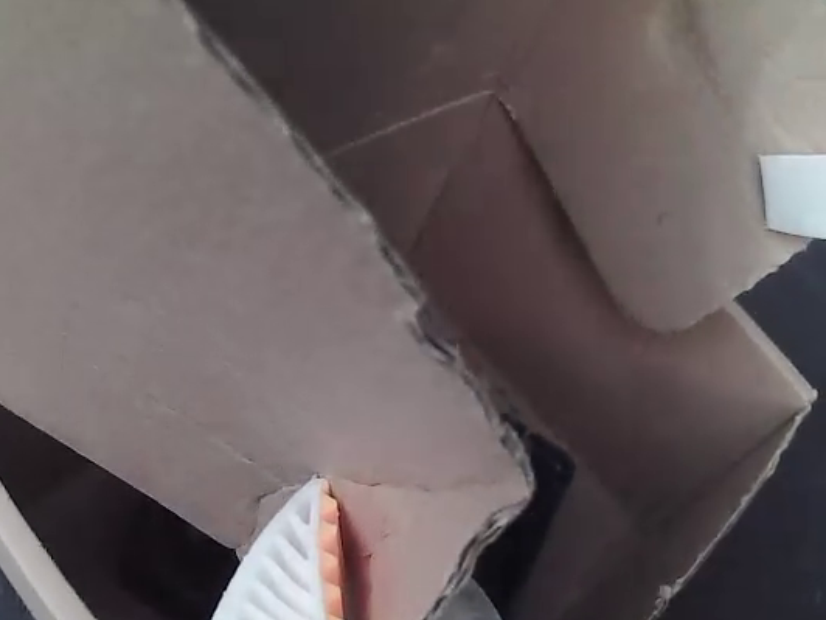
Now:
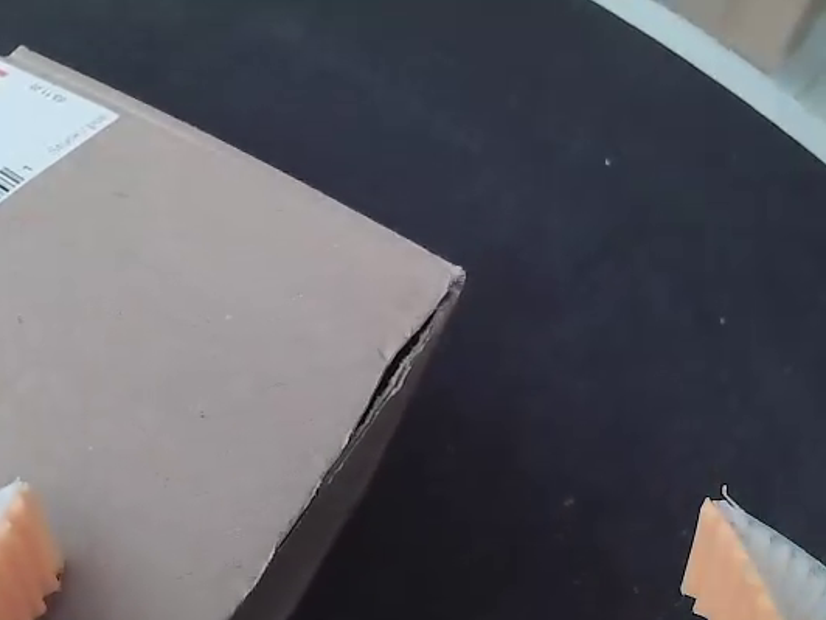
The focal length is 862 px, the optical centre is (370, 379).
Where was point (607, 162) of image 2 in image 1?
out of view
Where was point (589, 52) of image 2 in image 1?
out of view
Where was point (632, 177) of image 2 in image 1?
out of view
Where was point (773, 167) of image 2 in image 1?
out of view
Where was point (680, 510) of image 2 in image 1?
out of view
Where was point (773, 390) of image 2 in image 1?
out of view
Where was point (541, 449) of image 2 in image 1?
[790, 551]
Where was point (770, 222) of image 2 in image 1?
out of view
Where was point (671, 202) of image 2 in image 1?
out of view
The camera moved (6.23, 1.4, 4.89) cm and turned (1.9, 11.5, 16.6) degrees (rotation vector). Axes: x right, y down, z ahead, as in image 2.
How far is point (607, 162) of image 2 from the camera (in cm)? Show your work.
In image 1: out of view, so can't triangulate
Depth by eye ≈ 38.8 cm
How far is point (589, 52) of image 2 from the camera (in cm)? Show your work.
In image 1: out of view, so can't triangulate
Depth by eye ≈ 47.0 cm
